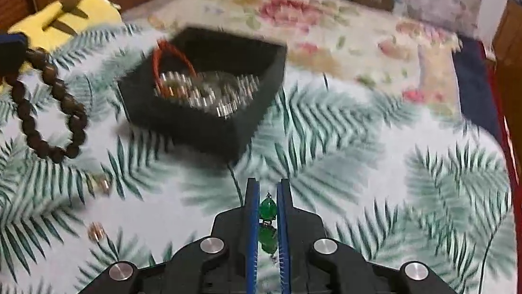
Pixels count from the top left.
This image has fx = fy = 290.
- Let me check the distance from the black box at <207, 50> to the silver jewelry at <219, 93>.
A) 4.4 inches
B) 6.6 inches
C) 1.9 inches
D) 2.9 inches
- D
